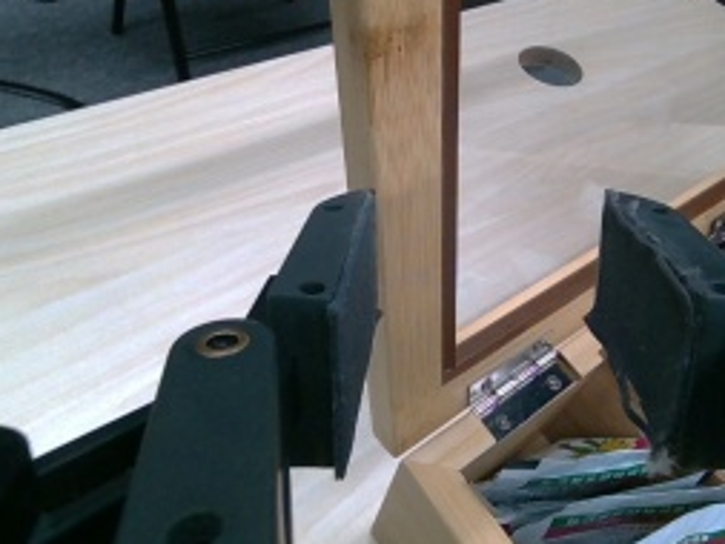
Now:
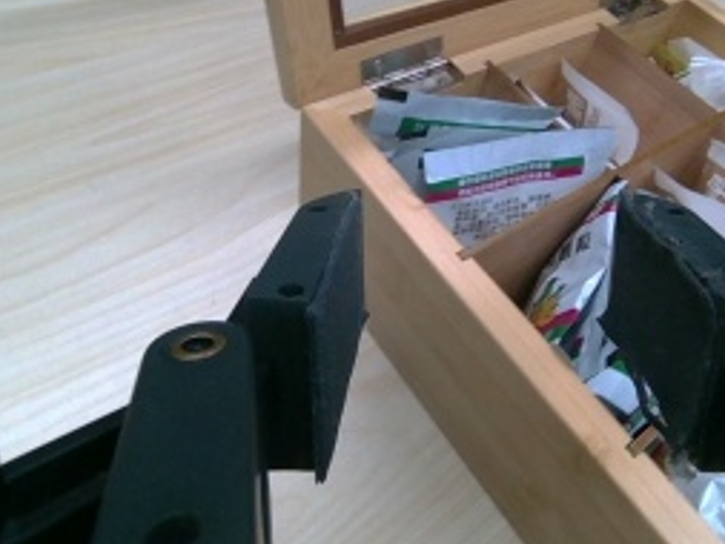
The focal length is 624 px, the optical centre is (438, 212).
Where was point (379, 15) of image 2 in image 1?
[488, 324]
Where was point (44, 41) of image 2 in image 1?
[59, 253]
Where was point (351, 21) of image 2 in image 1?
[460, 343]
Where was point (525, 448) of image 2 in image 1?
out of view
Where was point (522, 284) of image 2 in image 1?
out of view
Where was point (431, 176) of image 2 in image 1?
out of view
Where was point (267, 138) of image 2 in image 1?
hidden
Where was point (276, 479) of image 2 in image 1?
out of view
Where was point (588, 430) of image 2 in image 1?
out of view
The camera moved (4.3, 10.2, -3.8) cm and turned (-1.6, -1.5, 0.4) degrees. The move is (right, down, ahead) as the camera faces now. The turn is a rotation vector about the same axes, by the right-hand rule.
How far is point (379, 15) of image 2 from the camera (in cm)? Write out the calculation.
Same point in image 1: (488, 324)
Lens distortion: small
With the camera's turn undone = (488, 324) rotated by (1.6, 1.5, -0.4) degrees = (505, 306)
Parallax in y = 306 − 15 = 291 px
Pixels from centre = 306 − 212 = 94 px
Depth = (focal length × move down − pixels from centre × move ahead) ÷ parallax = (624 × 10.2 − 94 × (-3.8)) ÷ 291 = (6364.8 − (-357.2)) ÷ 291 = 6722 ÷ 291 = 23.1 cm
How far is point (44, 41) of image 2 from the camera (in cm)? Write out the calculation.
Same point in image 1: (59, 253)
Lens distortion: small
With the camera's turn undone = (59, 253) rotated by (1.6, 1.5, -0.4) degrees = (82, 238)
Parallax in y = 238 − 41 = 197 px
Pixels from centre = 238 − 212 = 26 px
Depth = (focal length × move down − pixels from centre × move ahead) ÷ parallax = (624 × 10.2 − 26 × (-3.8)) ÷ 197 = (6364.8 − (-98.8)) ÷ 197 = 6463.6 ÷ 197 = 32.8 cm
